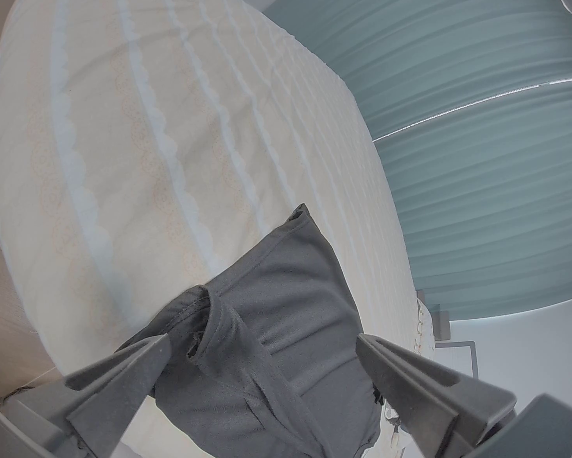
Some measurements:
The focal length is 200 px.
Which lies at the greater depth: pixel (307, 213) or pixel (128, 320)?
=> Pixel (307, 213) is farther.
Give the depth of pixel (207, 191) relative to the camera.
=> 17.4 cm.
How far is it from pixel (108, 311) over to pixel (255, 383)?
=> Looks like 14.3 cm.
